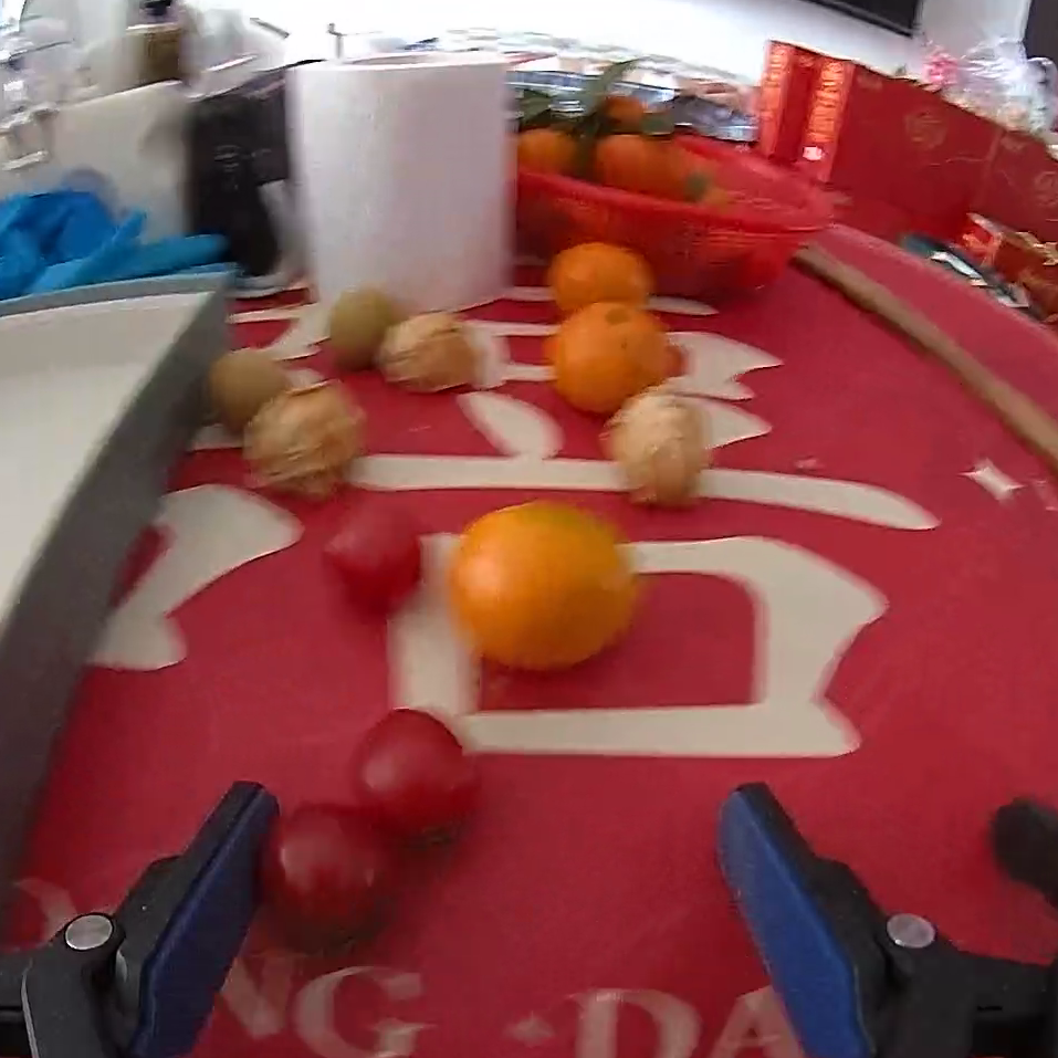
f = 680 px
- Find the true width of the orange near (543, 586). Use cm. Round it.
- Best guess: 3 cm.
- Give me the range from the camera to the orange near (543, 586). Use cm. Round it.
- That's 12 cm.
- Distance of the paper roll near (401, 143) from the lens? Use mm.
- Somewhere near 184 mm.
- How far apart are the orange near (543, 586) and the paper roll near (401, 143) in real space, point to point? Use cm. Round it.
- Looks like 17 cm.
